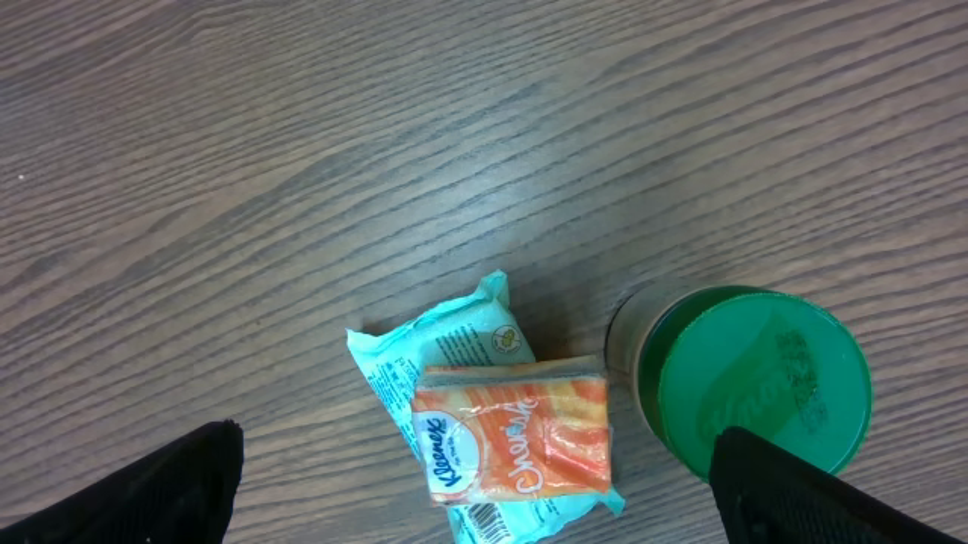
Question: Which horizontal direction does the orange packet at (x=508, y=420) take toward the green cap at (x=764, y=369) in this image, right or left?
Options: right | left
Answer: right

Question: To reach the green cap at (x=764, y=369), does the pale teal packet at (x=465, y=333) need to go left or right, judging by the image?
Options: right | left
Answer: right

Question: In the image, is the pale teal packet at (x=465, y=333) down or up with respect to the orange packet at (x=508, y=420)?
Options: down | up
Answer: up

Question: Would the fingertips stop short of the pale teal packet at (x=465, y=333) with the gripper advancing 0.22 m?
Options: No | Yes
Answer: No

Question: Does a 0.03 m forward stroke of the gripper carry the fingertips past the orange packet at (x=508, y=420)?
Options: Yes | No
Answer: No

